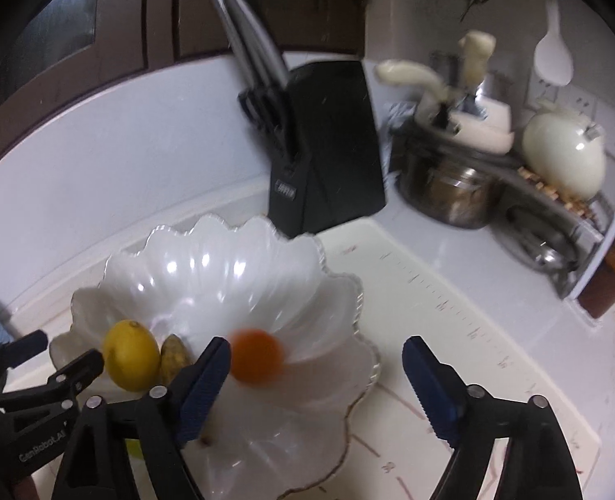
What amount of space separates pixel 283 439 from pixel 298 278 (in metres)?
0.14

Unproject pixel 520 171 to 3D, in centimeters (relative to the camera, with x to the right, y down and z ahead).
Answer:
(30.8, -12.3, 25.9)

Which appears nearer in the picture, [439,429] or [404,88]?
[439,429]

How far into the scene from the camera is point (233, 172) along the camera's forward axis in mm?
344

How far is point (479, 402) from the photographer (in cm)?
5.6

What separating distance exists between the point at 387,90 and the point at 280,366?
413 mm

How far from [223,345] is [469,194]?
1.235 ft

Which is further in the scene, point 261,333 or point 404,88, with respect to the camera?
point 404,88

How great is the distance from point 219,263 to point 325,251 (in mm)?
134

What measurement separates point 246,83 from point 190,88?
0.242 feet

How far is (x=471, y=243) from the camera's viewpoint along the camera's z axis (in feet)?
1.11

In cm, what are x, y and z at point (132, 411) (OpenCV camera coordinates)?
(-6.1, 5.3, 5.8)

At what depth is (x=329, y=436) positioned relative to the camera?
11.3 centimetres

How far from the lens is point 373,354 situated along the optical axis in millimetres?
136

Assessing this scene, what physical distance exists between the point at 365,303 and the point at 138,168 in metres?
0.32

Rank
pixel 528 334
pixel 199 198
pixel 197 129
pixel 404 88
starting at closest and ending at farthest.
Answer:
pixel 528 334 → pixel 197 129 → pixel 199 198 → pixel 404 88

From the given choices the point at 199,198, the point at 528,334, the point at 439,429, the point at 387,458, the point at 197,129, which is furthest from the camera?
the point at 199,198

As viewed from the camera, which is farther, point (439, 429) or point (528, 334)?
point (528, 334)

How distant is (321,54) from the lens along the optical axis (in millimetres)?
310

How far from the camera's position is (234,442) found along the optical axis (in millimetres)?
144

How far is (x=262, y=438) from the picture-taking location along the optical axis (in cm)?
14.6

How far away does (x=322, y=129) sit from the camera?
24.4 cm

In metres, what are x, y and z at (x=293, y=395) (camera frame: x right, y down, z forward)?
(-0.012, 0.109, 0.168)
